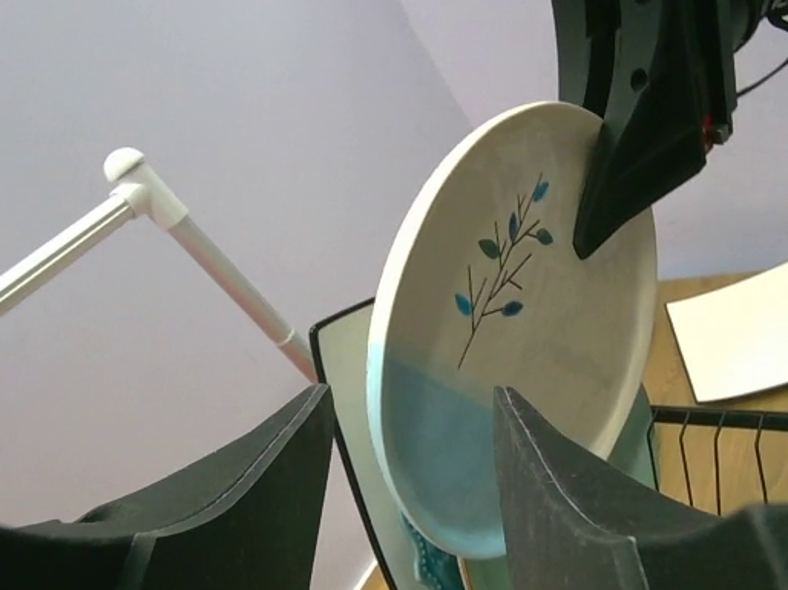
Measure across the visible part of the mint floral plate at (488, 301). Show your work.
Physical size ≈ 19.6 cm
Edges: (454, 553), (566, 104)
Size in the image = √((566 − 454)² + (553 − 104)²) = 463 px
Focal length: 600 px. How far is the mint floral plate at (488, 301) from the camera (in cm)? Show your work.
Distance from the camera = focal length × physical size / size in the image = 600 × 19.6 / 463 = 25.4 cm
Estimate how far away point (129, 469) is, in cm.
61.8
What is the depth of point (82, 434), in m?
0.59
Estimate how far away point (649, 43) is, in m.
0.25
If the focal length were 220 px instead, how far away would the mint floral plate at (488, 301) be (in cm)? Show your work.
Distance from the camera = focal length × physical size / size in the image = 220 × 19.6 / 463 = 9.3 cm
